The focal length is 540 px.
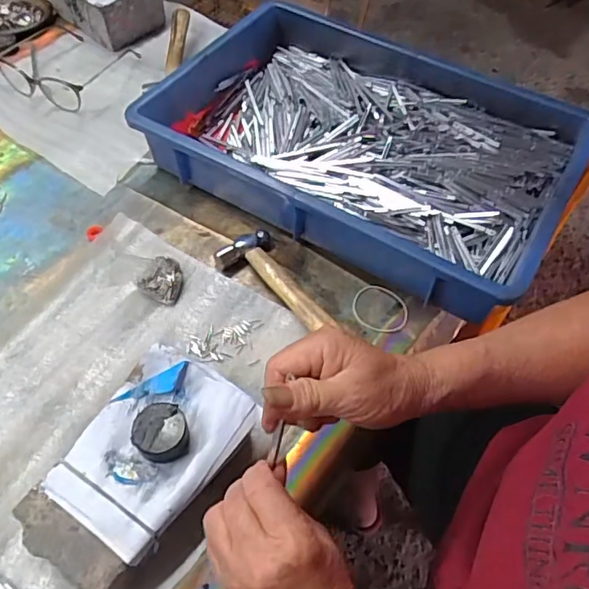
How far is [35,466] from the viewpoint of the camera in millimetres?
415

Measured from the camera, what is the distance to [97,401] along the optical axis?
0.445 m

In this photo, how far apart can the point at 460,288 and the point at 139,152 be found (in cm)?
38.9

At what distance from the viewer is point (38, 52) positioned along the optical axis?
28.21 inches

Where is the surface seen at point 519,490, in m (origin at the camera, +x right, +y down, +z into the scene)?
(0.135, 0.117, 0.323)

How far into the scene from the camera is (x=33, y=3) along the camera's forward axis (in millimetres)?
757

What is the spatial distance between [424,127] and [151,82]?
0.342m

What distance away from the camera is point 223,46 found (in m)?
0.619

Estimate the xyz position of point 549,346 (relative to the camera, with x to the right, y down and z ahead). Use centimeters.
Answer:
(16.3, 3.3, 34.4)

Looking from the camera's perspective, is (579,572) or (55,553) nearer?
(579,572)

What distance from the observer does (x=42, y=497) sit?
0.371m

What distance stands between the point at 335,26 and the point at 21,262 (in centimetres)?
44.4

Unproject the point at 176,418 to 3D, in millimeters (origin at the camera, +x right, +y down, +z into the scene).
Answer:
(-85, 89, 387)

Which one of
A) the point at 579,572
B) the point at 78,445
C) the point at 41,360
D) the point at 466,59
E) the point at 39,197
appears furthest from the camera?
the point at 466,59

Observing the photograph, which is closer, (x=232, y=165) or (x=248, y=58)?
(x=232, y=165)

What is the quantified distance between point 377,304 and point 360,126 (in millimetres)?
218

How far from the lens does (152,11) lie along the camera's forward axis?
0.718 metres

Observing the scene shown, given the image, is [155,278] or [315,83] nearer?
[155,278]

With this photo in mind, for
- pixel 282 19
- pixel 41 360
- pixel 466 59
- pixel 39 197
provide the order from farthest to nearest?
pixel 466 59
pixel 282 19
pixel 39 197
pixel 41 360

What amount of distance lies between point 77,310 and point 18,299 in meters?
0.062

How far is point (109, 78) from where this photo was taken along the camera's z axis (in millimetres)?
679

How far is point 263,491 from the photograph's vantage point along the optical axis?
30.0 cm

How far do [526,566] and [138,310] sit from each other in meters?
0.371
